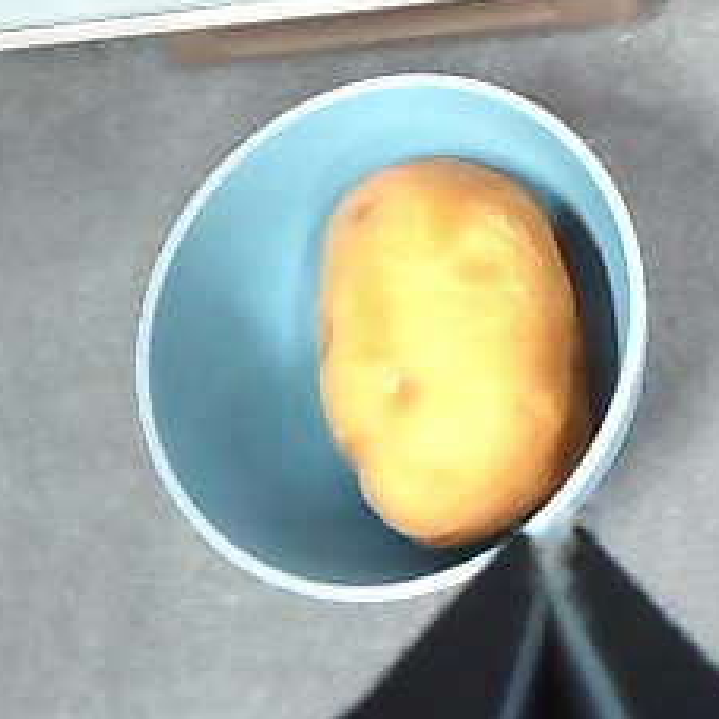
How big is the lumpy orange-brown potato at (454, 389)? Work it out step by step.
True size ~ 8.8 cm
Endpoints: (454, 163), (454, 543)
Size in the image = 543 - 163 = 380 px
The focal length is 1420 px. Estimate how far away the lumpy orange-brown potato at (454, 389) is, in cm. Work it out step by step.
Distance from the camera = focal length * true size / size in the image = 1420 * 8.8 / 380 = 32.9 cm
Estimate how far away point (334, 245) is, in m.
0.332
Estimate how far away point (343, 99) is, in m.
0.336
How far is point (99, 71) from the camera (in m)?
0.427
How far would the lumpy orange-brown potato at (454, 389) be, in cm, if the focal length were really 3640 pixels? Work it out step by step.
Distance from the camera = focal length * true size / size in the image = 3640 * 8.8 / 380 = 84.3 cm
